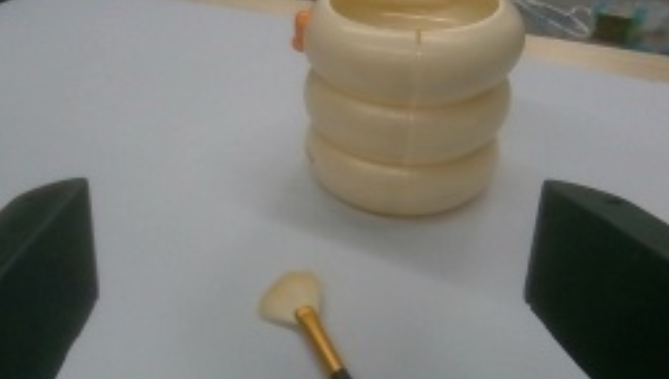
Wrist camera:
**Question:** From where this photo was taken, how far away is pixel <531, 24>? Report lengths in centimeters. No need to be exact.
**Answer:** Approx. 222cm

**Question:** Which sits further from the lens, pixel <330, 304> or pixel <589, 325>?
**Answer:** Pixel <330, 304>

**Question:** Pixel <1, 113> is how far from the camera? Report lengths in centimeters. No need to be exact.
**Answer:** Approx. 38cm

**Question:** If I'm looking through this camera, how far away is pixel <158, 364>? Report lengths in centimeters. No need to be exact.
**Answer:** Approx. 23cm

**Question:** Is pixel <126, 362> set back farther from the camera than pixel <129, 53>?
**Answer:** No

